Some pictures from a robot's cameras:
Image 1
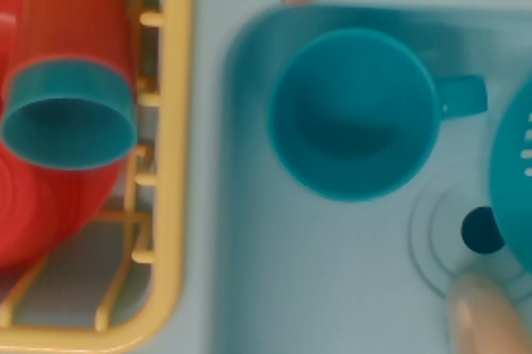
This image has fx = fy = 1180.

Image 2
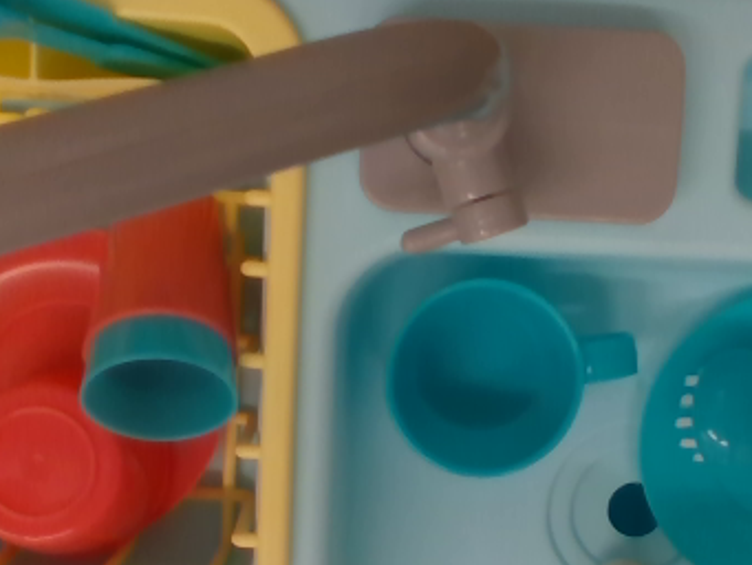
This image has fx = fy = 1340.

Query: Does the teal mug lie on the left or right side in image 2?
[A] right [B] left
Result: [A] right
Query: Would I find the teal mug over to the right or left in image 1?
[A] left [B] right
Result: [B] right
